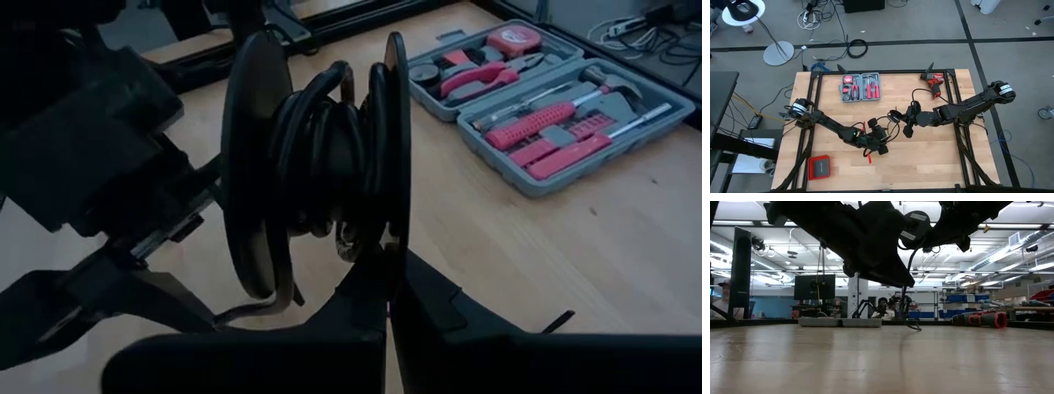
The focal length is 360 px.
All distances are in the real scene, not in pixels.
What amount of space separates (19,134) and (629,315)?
1.181 ft

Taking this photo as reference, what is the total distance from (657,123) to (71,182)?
1.494 feet

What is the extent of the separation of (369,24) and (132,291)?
543 millimetres

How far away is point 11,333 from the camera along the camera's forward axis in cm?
15.3

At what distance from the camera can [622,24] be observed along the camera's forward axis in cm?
192.8

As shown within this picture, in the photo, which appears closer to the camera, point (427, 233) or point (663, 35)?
point (427, 233)

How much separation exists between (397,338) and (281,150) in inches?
2.40

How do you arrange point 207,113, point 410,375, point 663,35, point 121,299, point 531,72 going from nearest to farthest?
point 410,375 → point 121,299 → point 531,72 → point 207,113 → point 663,35

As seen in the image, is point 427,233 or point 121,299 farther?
point 427,233

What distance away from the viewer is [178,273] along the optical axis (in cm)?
32.9

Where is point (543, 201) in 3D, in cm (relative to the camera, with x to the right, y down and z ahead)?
(17.5, 0.3, 32.7)

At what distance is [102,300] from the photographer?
162 millimetres

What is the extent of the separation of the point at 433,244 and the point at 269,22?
17.73 inches

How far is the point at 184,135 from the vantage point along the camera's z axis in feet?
1.527

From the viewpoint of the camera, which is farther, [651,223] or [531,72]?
[531,72]

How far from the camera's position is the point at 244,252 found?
10.3 centimetres

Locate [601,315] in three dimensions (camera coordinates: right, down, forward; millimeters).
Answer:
(182, 86, 259)

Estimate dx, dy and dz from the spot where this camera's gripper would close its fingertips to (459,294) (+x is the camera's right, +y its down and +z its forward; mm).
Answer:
(11, 1, -36)

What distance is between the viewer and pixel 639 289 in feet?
0.875

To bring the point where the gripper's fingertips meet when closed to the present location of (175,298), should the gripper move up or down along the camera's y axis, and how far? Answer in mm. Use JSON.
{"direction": "down", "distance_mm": 33}

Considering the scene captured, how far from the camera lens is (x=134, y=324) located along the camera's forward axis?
302 millimetres

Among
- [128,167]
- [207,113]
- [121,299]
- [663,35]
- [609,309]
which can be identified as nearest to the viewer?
[128,167]

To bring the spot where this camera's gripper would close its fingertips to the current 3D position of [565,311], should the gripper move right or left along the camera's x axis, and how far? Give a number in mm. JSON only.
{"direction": "right", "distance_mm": 146}

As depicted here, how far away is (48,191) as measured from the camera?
0.427ft

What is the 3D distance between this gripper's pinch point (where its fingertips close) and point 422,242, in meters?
0.215

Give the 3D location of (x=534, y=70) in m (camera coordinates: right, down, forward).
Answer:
(0.217, -0.154, 0.426)
